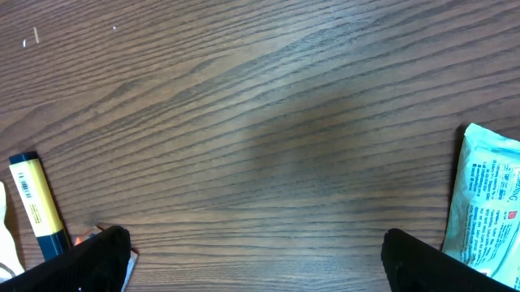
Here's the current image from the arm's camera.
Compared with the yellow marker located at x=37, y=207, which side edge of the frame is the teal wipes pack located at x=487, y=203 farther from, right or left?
left

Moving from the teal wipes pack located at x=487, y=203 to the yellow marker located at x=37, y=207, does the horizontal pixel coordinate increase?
no

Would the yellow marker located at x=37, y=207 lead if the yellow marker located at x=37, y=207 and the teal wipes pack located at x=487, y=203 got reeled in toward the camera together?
no

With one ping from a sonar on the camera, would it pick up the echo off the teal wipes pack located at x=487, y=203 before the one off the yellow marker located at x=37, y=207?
yes

